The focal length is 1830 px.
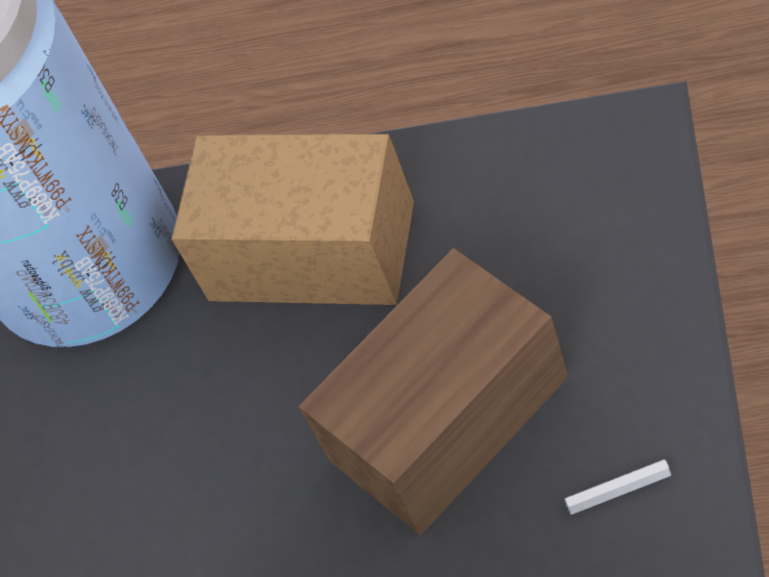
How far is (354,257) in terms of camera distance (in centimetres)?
60.3

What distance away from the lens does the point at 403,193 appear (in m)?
0.632

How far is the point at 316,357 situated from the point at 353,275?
0.106 ft

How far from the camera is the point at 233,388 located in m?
0.625

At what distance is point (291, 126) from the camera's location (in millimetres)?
1835

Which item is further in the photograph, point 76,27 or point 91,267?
point 76,27

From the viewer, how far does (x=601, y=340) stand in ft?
1.978

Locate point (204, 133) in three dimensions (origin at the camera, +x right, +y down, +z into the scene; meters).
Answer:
(-0.183, -0.157, 1.855)

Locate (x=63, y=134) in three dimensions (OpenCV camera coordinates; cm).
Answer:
(-9.9, -4.8, 56.4)

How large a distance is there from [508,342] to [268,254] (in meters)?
0.094

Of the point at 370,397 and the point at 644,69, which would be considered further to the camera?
the point at 644,69

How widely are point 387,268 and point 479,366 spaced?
6.7cm

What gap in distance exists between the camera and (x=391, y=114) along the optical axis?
71.43 inches

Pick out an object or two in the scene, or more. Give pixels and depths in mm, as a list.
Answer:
- box (295,218): 602 mm

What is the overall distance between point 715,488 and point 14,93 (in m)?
0.245

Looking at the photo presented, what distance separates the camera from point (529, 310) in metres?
0.568

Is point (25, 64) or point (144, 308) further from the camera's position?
point (144, 308)

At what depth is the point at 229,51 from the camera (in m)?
1.904
